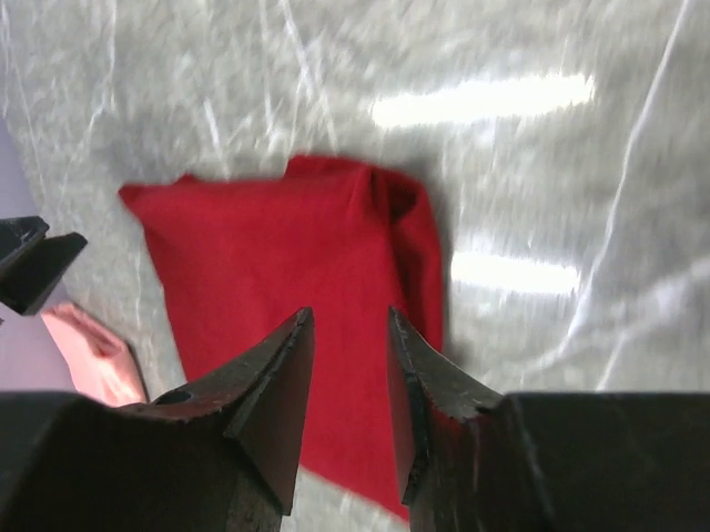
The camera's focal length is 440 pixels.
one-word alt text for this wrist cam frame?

Cloth

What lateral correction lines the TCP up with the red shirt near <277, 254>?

Best guess: 1.8 in to the left.

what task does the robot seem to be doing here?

folding or handling cloth

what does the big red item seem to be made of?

soft fabric

